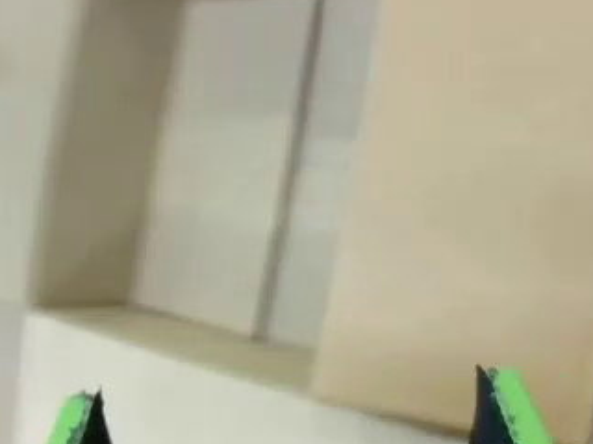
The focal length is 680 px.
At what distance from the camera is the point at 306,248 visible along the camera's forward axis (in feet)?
1.295

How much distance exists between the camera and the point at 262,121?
0.418 m

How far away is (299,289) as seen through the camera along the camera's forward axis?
1.292 ft

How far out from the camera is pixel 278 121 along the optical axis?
41.1 cm

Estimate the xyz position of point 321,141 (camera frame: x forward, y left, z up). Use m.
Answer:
(0.396, -0.015, 0.047)

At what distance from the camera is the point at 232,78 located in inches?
17.05

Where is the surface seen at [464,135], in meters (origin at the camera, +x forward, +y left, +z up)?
(0.252, -0.064, 0.033)

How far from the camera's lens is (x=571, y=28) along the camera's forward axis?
24.2 centimetres

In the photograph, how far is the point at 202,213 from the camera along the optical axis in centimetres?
43.4

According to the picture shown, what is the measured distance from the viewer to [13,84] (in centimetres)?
37.2

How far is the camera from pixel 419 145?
0.256m
